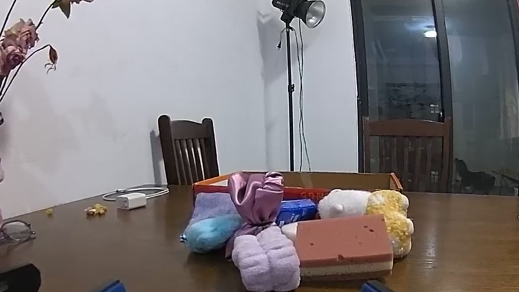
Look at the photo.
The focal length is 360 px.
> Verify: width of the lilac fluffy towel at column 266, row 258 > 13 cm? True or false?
false
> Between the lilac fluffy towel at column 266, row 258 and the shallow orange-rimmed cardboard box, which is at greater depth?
Farther: the shallow orange-rimmed cardboard box
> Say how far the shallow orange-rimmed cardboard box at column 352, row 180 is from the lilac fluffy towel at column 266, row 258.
About 44.6 cm.
